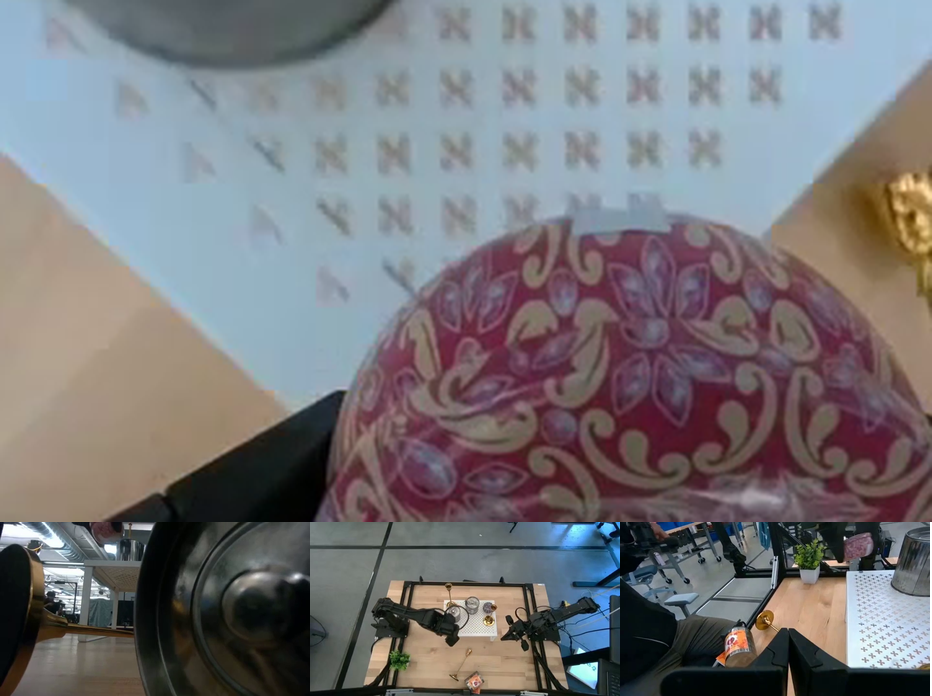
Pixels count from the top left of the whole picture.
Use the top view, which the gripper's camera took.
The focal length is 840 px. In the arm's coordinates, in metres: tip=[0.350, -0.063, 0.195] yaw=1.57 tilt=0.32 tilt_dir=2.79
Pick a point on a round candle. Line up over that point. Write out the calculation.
Round candle: pixel (640, 489)
Spot straight below the gripper: (607, 430)
Error right in the picture ≈ -0.005 m, ignoring height (the point only appears right of the landing spot because of the viewpoint)
Error up in the picture ≈ 0.004 m
Picture right, in the arm's axes = (cos(yaw), sin(yaw)) = (cos(1.57), sin(1.57)) = (0.001, 1.000)
Picture up, in the arm's axes = (-sin(yaw), cos(yaw)) = (-1.000, 0.001)
Move = error right × picture right + error up × picture up = -0.005 × (0.001, 1.000) + 0.004 × (-1.000, 0.001) = (-0.004, -0.005) m
Target = tip + move = (0.350, -0.063) + (-0.004, -0.005) = (0.346, -0.068) m
Distance to move = √((-0.004)² + (-0.005)²) = 0.006 m
Lined up to begin with (within 0.02 m)? 0.006 < 0.02, so yes
